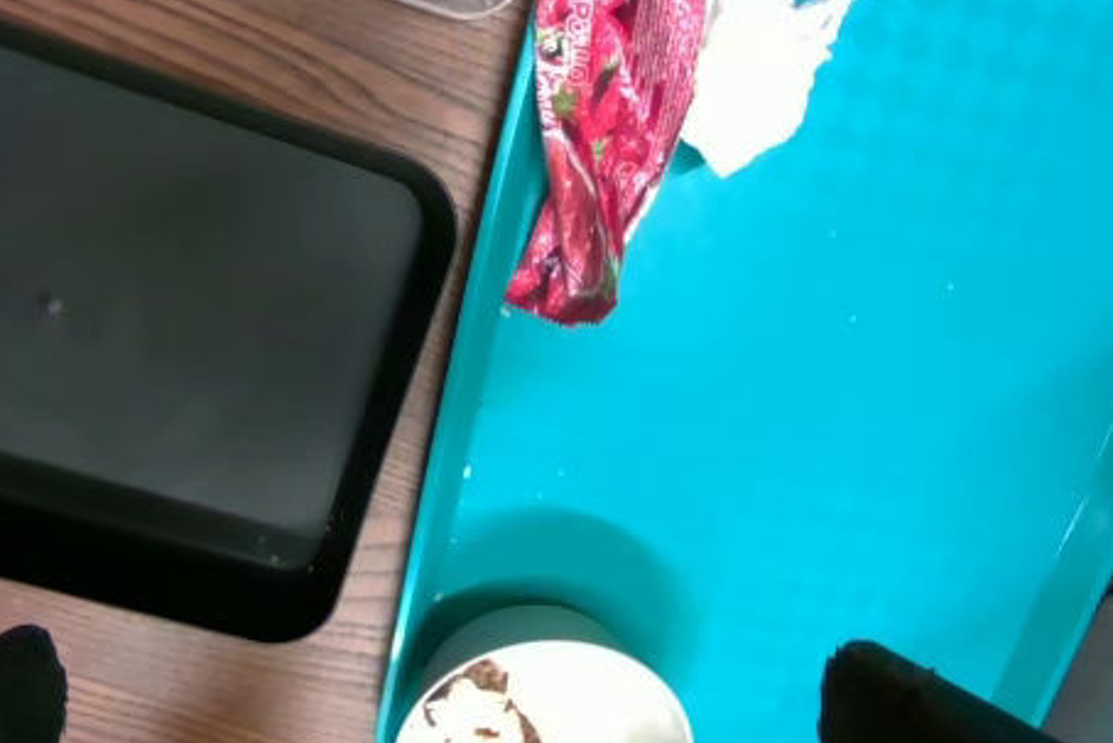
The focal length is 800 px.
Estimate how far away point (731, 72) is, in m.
0.26
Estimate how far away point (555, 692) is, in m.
0.34
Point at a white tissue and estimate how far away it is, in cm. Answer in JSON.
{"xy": [751, 69], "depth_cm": 25.8}
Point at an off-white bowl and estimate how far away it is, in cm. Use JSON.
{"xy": [543, 736], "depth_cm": 34.7}
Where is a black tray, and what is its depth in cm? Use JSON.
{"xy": [30, 315], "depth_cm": 29.7}
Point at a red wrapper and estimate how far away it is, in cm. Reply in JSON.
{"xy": [592, 170], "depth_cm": 27.0}
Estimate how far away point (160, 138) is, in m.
0.28
